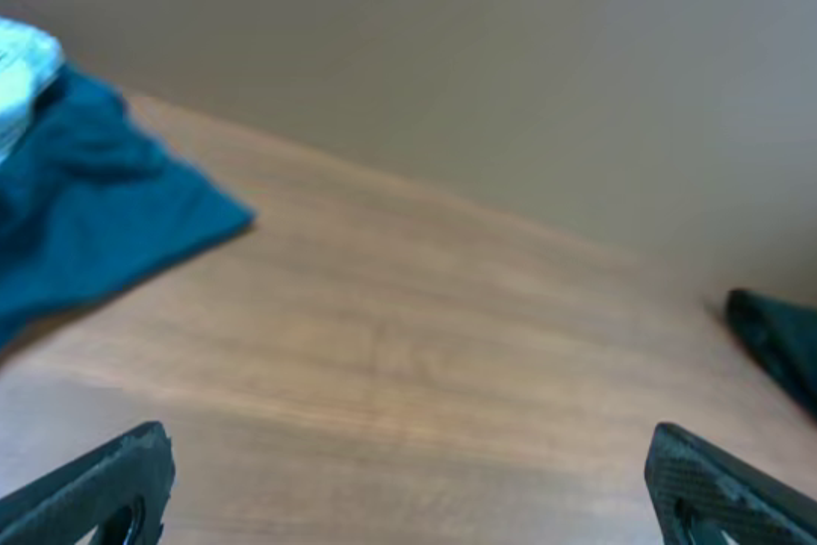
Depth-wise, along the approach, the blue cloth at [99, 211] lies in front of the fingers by 24.9 centimeters.
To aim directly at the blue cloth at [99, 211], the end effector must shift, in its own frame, down.
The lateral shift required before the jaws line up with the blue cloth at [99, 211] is 21.7 centimeters to the left.
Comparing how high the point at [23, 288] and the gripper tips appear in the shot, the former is higher.
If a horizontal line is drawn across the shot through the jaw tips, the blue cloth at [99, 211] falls above it.
